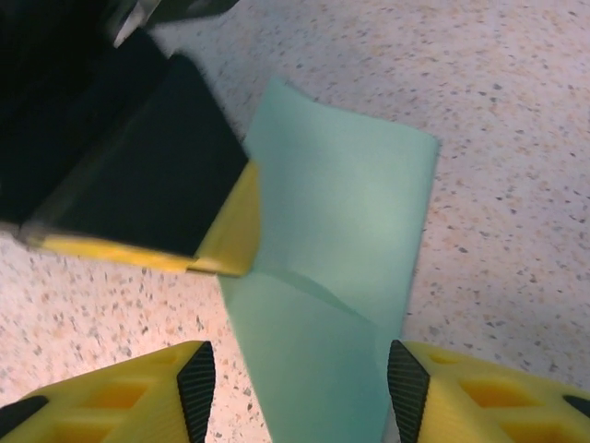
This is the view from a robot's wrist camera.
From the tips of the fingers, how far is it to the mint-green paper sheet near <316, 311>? About 6.9cm
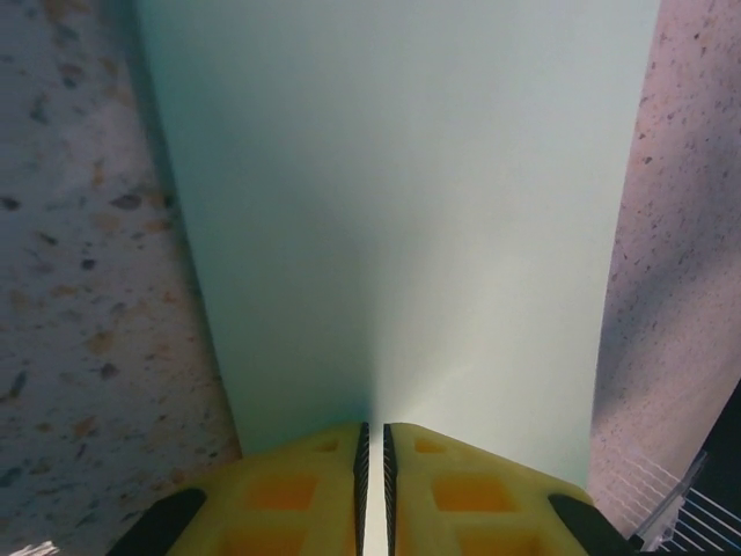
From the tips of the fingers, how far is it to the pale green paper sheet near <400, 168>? About 5.6cm
